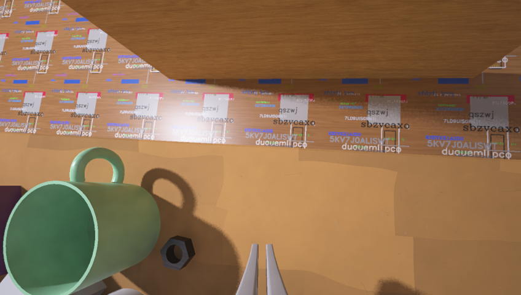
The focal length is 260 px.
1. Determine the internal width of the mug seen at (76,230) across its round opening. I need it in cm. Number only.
8.1
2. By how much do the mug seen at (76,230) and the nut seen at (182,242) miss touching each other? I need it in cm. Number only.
1.3
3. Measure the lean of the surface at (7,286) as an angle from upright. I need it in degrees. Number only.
90
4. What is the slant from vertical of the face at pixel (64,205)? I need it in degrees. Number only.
1
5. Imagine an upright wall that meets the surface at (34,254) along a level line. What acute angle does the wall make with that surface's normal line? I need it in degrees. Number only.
89
